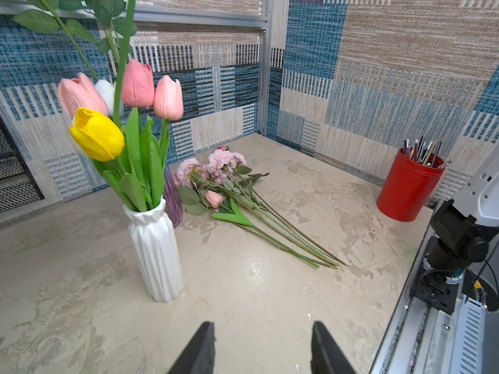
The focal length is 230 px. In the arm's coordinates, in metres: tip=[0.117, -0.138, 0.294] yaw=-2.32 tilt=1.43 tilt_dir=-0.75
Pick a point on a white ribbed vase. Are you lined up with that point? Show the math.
White ribbed vase: at (152, 228)
Spot straight below the gripper: below the image
Offset right in the image ≈ -0.148 m
Offset up in the image ≈ 0.190 m
Image right, in the arm's axes = (cos(yaw), sin(yaw)) = (cos(-2.32), sin(-2.32)) = (-0.681, -0.732)
Image up, in the arm's axes = (-sin(yaw), cos(yaw)) = (0.732, -0.681)
Move = offset right · image right + offset up · image up = -0.148 · (-0.681, -0.732) + 0.190 · (0.732, -0.681) = (0.240, -0.021) m
New position = tip + move = (0.117, -0.138) + (0.240, -0.021) = (0.357, -0.159) m
Length of the move = √(0.240² + (-0.021)²) = 0.241 m
Lined up (within 0.02 m)? 0.241 ≥ 0.02, so no
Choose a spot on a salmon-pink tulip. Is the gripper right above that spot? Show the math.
Salmon-pink tulip: at (168, 103)
Spot straight below the gripper: below the image
Offset right in the image ≈ -0.111 m
Offset up in the image ≈ 0.225 m
Image right, in the arm's axes = (cos(yaw), sin(yaw)) = (cos(-2.32), sin(-2.32)) = (-0.681, -0.732)
Image up, in the arm's axes = (-sin(yaw), cos(yaw)) = (0.732, -0.681)
Move = offset right · image right + offset up · image up = -0.111 · (-0.681, -0.732) + 0.225 · (0.732, -0.681) = (0.240, -0.072) m
New position = tip + move = (0.117, -0.138) + (0.240, -0.072) = (0.357, -0.210) m
Length of the move = √(0.240² + (-0.072)²) = 0.251 m
Lined up (within 0.02 m)? 0.251 ≥ 0.02, so no
